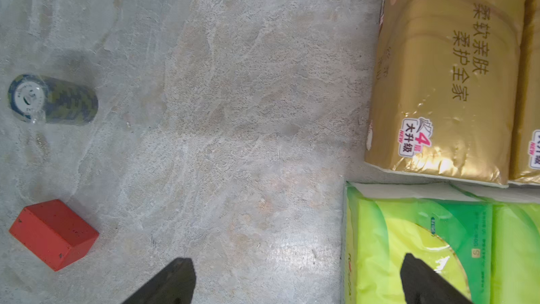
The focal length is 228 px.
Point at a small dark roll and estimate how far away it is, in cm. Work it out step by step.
Location: (53, 99)
Edge pixels: (49, 122), (55, 78)
Size in the image = √((55 - 49)² + (122 - 78)²) = 44 px
True size ≈ 3.7 cm
Depth = focal length × true size / size in the image = 228 × 3.7 / 44 = 19.2 cm
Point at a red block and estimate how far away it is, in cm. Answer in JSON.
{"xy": [53, 233], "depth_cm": 20.5}
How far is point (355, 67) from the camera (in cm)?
22.1
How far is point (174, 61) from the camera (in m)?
0.227
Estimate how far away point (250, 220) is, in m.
0.226
